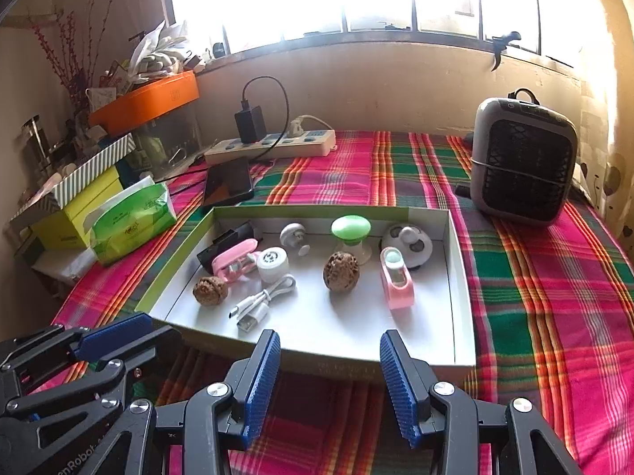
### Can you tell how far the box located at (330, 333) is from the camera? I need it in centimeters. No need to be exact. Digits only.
19

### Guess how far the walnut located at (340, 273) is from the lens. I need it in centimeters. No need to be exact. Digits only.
20

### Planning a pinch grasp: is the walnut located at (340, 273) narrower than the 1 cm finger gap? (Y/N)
N

